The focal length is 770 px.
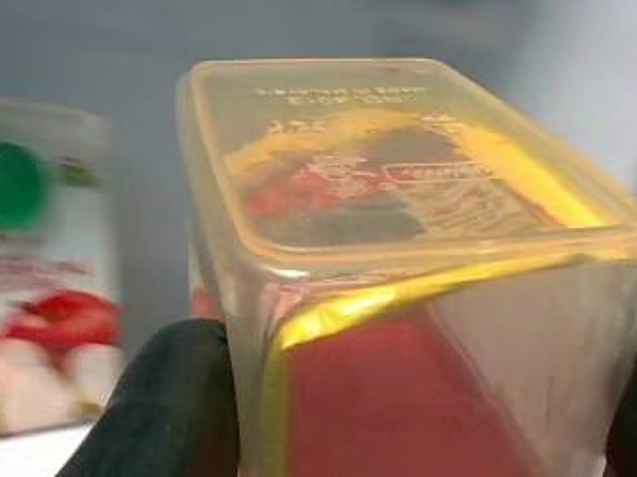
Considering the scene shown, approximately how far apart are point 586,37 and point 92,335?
204 millimetres

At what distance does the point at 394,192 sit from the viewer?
10.4 centimetres

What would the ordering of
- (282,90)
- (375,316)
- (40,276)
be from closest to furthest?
1. (375,316)
2. (282,90)
3. (40,276)

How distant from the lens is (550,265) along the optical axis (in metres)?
0.084

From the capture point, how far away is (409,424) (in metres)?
0.087

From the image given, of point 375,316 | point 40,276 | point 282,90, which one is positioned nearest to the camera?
point 375,316

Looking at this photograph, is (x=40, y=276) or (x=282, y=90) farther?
(x=40, y=276)

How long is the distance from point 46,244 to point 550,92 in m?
0.183

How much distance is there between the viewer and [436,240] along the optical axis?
8.8 centimetres

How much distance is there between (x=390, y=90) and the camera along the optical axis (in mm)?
144

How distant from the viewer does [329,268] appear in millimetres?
80

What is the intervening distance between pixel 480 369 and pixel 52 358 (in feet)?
0.794

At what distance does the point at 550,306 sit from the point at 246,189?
4.2 cm

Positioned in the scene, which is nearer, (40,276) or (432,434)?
(432,434)

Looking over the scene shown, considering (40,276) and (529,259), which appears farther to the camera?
(40,276)

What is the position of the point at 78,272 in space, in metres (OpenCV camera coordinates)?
(-0.088, 0.013, 0.293)

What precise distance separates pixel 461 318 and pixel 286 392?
2.1cm

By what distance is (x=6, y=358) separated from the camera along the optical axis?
0.287 meters

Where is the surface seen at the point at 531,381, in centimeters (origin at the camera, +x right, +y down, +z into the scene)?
(2.5, 1.6, 8.6)

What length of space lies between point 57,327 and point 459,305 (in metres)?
0.239

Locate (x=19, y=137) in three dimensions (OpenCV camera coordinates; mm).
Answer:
(-108, -36, 294)

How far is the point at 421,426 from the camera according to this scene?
3.42 inches

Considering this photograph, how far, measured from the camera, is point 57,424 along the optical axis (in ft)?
0.984
